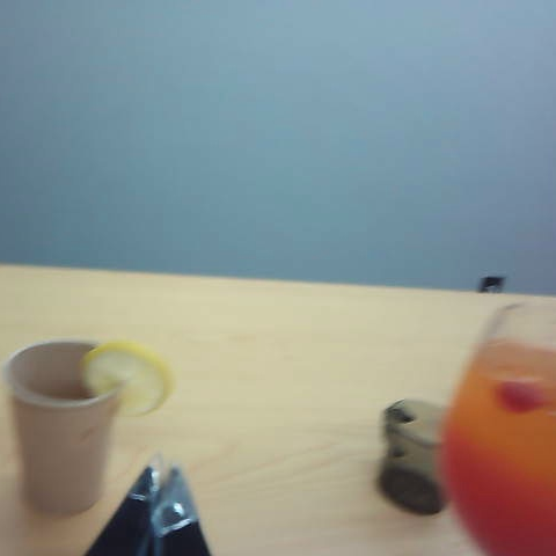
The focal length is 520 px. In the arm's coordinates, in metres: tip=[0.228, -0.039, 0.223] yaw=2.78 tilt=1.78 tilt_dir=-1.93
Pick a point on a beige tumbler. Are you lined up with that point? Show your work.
Beige tumbler: at (60, 423)
Where the gripper would land if it went straight down: below the image
Offset right in the image ≈ -0.068 m
Offset up in the image ≈ 0.182 m
Image right, in the arm's axes = (cos(yaw), sin(yaw)) = (cos(2.78), sin(2.78)) = (-0.935, 0.354)
Image up, in the arm's axes = (-sin(yaw), cos(yaw)) = (-0.354, -0.935)
Move = offset right × image right + offset up × image up = -0.068 × (-0.935, 0.354) + 0.182 × (-0.354, -0.935) = (-0.001, -0.194) m
Goal = tip + move = (0.228, -0.039) + (-0.001, -0.194) = (0.227, -0.233) m
Distance to move = √((-0.001)² + (-0.194)²) = 0.194 m
Lined up (within 0.02 m)? 0.194 ≥ 0.02, so no
